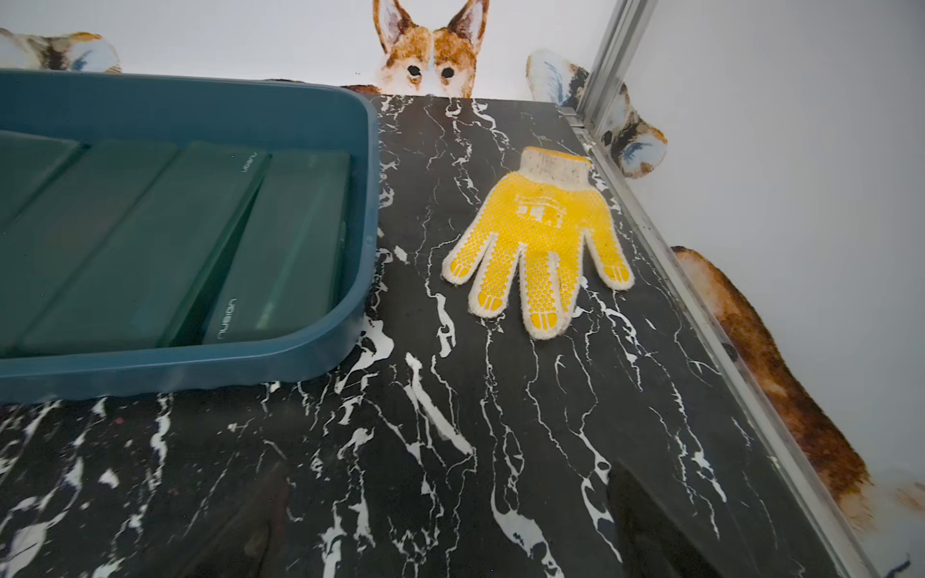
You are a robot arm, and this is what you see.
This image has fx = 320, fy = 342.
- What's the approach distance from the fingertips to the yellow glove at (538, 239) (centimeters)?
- about 22.2 cm
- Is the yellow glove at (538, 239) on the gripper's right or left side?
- right
